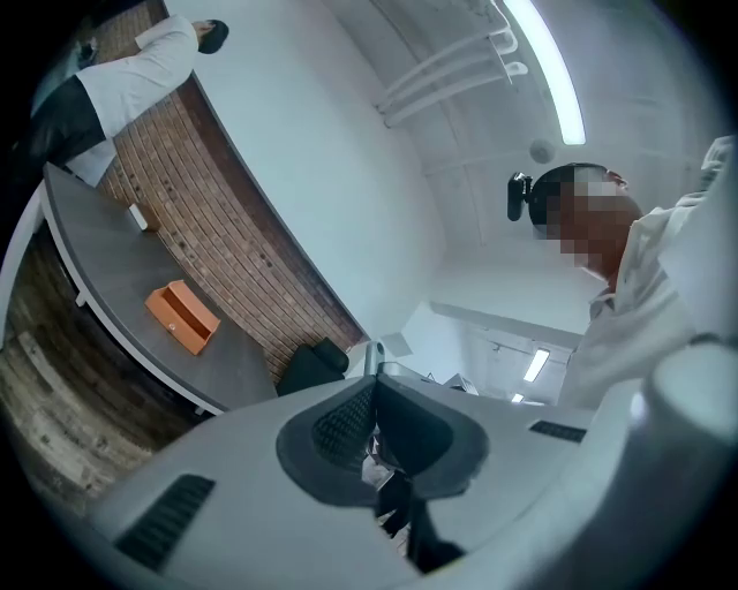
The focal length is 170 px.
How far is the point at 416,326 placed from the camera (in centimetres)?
167.4

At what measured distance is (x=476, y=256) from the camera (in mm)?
1914

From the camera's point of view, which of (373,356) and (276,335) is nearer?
(373,356)

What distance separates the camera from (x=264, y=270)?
1.05m

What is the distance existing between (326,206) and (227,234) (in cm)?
67.1

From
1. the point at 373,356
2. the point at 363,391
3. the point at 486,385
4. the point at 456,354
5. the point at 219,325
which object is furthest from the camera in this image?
the point at 486,385

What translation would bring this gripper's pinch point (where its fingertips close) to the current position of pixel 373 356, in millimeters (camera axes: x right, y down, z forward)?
(-6, 19, 79)

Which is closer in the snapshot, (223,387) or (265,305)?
(223,387)

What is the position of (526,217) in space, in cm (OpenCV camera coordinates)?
(163.7, -79.6, 138.5)

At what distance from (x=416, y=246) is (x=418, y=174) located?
81.4cm

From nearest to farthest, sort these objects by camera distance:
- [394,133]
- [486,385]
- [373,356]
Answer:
[373,356] < [394,133] < [486,385]

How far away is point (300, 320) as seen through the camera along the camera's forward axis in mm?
1273

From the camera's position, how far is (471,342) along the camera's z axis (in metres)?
3.35

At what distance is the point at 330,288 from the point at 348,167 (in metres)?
0.95

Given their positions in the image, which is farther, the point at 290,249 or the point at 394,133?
the point at 394,133

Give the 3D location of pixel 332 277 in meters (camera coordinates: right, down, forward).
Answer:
(-0.281, -0.112, 1.248)

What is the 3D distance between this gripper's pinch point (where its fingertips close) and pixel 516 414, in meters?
0.08

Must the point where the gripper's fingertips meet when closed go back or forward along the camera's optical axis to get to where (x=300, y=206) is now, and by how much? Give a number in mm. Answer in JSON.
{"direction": "forward", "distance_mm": 896}

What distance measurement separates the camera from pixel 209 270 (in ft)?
2.69

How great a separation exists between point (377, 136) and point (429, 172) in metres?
0.75

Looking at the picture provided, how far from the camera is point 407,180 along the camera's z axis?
158.7 cm

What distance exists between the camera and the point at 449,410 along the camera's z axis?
63 mm

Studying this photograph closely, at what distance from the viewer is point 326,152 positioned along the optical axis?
1022 millimetres

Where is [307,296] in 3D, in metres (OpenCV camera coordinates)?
(-0.487, 0.033, 1.283)

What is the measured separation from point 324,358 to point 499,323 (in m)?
1.49

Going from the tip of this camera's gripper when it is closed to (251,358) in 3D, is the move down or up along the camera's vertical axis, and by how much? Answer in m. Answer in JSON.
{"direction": "down", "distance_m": 0.302}

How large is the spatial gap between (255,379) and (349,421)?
82.5cm
